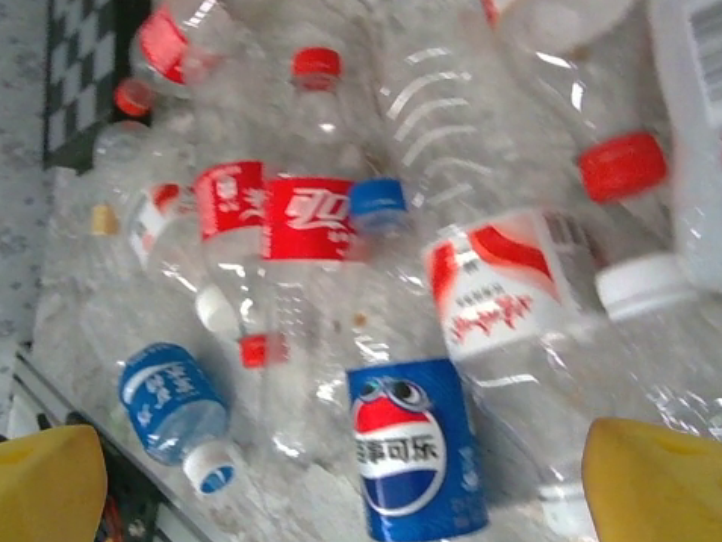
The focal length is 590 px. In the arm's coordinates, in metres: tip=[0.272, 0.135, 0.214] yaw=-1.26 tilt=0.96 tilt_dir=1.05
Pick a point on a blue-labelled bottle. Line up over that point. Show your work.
Blue-labelled bottle: pixel (421, 489)
Spot straight below the gripper: (690, 386)
Error right in the image ≈ -0.099 m
Error up in the image ≈ -0.043 m
Image right, in the arm's axes = (cos(yaw), sin(yaw)) = (cos(-1.26), sin(-1.26)) = (0.306, -0.952)
Image up, in the arm's axes = (-sin(yaw), cos(yaw)) = (0.952, 0.306)
Move = error right · image right + error up · image up = -0.099 · (0.306, -0.952) + (-0.043) · (0.952, 0.306) = (-0.071, 0.081) m
New position = tip + move = (0.272, 0.135) + (-0.071, 0.081) = (0.201, 0.216) m
Distance to move = √((-0.071)² + 0.081²) = 0.108 m
Lined up before the move (within 0.02 m)? 0.108 ≥ 0.02, so no
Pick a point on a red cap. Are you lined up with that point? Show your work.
Red cap: pixel (624, 167)
Spot straight below the gripper: (690, 386)
Error right in the image ≈ -0.002 m
Error up in the image ≈ 0.080 m
Image right, in the arm's axes = (cos(yaw), sin(yaw)) = (cos(-1.26), sin(-1.26)) = (0.306, -0.952)
Image up, in the arm's axes = (-sin(yaw), cos(yaw)) = (0.952, 0.306)
Move = error right · image right + error up · image up = -0.002 · (0.306, -0.952) + 0.080 · (0.952, 0.306) = (0.076, 0.026) m
New position = tip + move = (0.272, 0.135) + (0.076, 0.026) = (0.348, 0.161) m
Distance to move = √(0.076² + 0.026²) = 0.080 m
Lined up (within 0.02 m)? 0.080 ≥ 0.02, so no
